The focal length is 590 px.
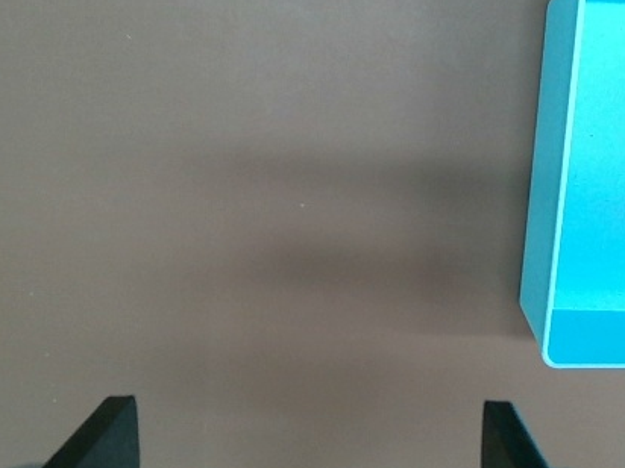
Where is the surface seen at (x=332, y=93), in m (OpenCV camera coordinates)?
(0.019, -0.129, 0.532)

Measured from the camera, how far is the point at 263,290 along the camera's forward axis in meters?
0.586

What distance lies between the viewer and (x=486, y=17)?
50.5 cm

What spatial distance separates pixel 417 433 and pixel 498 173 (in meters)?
0.285

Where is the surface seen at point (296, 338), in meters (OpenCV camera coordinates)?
(-0.015, 0.104, 0.597)

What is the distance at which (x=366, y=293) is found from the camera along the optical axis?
580mm

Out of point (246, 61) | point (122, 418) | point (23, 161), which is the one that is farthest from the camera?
point (23, 161)

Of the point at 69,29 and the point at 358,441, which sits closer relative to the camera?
the point at 69,29

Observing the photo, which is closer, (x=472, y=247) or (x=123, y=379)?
(x=472, y=247)

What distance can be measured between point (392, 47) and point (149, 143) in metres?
0.241

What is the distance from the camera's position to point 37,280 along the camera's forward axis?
59.7cm

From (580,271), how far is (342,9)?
13.31 inches

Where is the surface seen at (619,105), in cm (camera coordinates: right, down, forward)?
(28.4, -11.9, 51.7)

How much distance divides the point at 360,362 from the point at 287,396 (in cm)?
8.3

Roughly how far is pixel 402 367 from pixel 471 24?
33.9cm

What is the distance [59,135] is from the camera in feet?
1.827

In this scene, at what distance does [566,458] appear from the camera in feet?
2.023

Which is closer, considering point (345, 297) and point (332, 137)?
point (332, 137)

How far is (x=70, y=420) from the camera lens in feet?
2.088

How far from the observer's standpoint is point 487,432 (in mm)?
140

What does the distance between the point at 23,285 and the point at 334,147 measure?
0.335 metres

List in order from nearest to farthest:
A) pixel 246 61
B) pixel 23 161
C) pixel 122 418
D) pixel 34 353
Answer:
1. pixel 122 418
2. pixel 246 61
3. pixel 23 161
4. pixel 34 353

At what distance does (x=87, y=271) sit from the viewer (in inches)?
23.28
